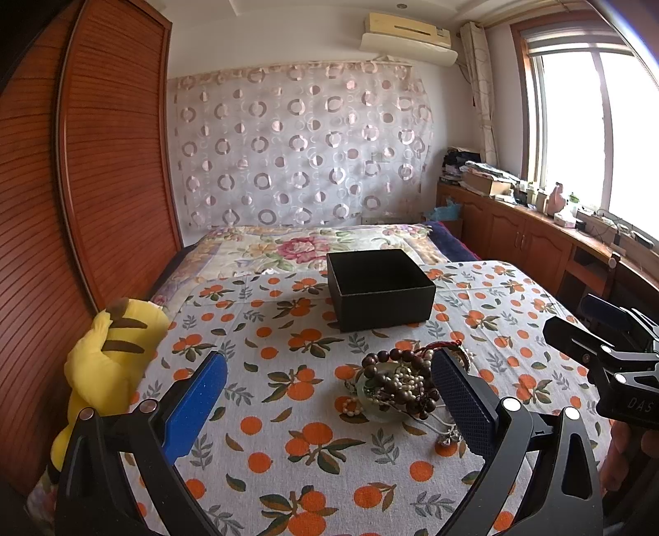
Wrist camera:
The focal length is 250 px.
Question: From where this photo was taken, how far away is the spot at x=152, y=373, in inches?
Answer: ~9.6 in

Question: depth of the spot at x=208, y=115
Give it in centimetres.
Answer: ~163.5 cm

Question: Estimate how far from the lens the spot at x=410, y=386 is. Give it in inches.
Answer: ~8.3 in

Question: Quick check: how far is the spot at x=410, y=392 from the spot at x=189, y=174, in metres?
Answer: ~2.344 m

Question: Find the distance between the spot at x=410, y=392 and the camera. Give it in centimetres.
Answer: ~20.6 cm

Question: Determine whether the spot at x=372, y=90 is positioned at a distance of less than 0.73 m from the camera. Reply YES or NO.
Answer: NO

